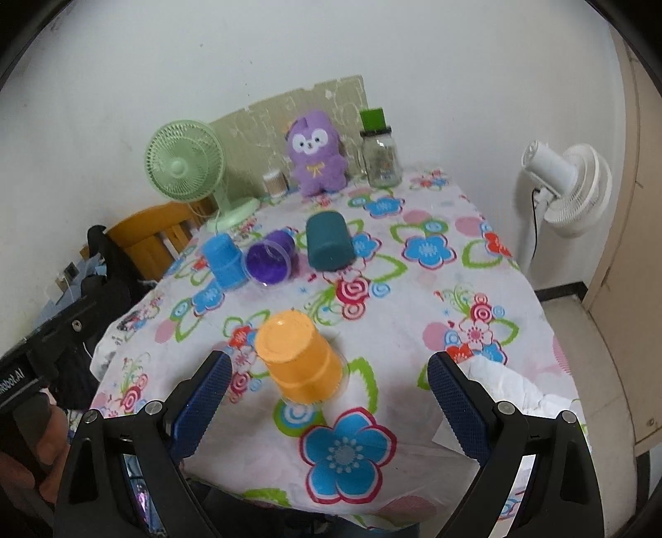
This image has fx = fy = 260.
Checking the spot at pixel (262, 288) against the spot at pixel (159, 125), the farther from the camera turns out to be the spot at pixel (159, 125).
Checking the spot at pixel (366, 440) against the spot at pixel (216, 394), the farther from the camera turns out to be the spot at pixel (366, 440).
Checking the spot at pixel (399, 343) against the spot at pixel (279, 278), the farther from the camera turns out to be the spot at pixel (279, 278).
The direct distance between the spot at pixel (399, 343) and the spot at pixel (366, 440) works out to 108 mm.
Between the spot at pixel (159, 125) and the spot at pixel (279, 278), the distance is 713 mm.
